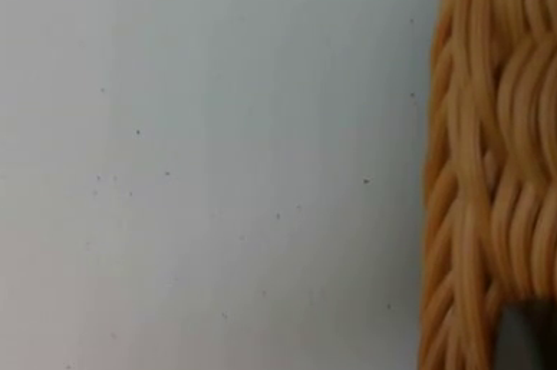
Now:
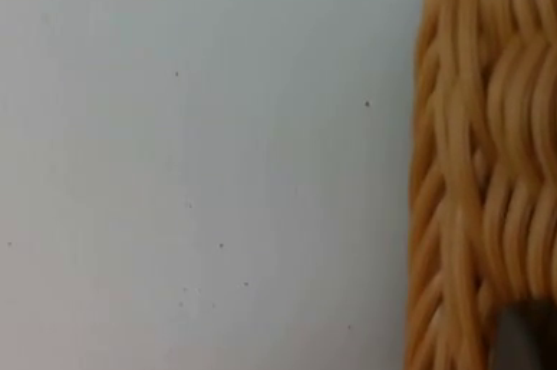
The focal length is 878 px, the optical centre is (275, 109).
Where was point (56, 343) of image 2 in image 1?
out of view
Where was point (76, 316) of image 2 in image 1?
out of view
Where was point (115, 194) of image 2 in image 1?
[25, 72]
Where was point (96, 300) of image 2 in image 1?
[9, 185]
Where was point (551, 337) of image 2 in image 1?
on the gripper
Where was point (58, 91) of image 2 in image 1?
out of view
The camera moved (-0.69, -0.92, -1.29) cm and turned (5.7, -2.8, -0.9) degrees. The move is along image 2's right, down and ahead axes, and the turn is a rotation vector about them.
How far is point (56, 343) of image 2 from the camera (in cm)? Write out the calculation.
In image 1: out of view, so can't triangulate
Depth ≈ 18.8 cm
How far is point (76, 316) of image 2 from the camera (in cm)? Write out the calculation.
In image 1: out of view, so can't triangulate
Depth ≈ 19.1 cm
